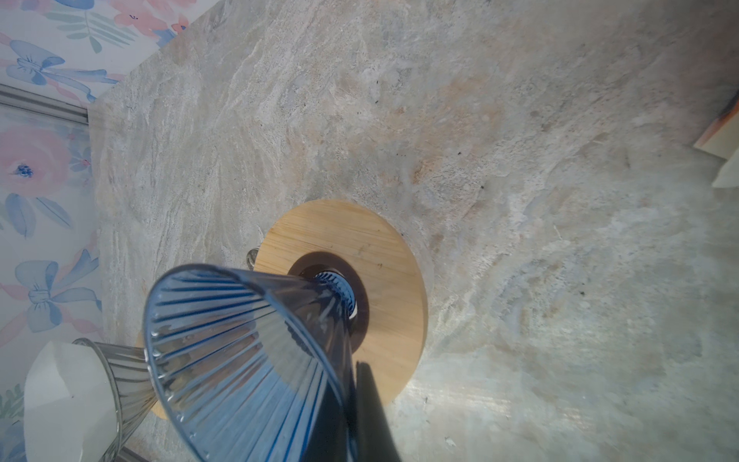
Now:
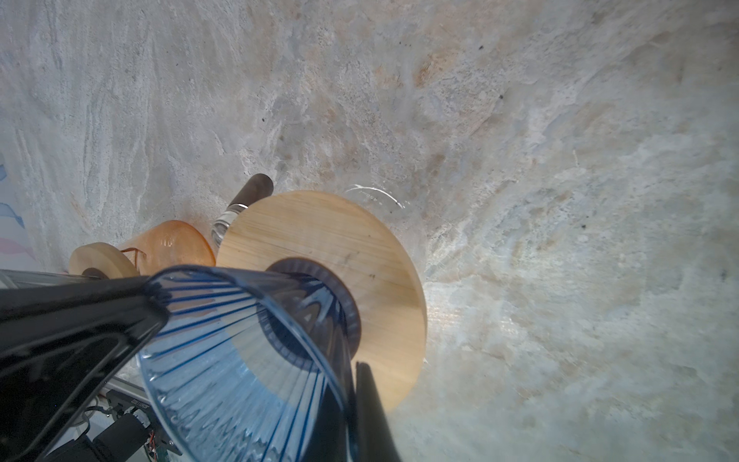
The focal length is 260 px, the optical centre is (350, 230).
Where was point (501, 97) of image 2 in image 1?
[482, 187]
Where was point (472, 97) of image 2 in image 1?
[458, 189]
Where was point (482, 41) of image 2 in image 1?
[460, 149]
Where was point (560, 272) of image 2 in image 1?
[572, 340]
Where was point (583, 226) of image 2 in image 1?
[582, 293]
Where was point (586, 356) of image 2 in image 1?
[627, 438]
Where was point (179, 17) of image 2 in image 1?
[239, 148]
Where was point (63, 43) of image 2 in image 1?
[158, 170]
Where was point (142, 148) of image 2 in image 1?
[203, 240]
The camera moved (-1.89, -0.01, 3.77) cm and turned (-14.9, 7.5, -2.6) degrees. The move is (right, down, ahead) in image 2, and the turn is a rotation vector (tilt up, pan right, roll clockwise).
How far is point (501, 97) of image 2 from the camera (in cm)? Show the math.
In image 1: (482, 187)
Lens distortion: small, but non-square pixels can throw off triangulation
Estimated depth ≈ 18.1 cm
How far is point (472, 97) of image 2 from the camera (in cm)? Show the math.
In image 1: (458, 189)
Lens distortion: small, but non-square pixels can throw off triangulation
Estimated depth ≈ 18.8 cm
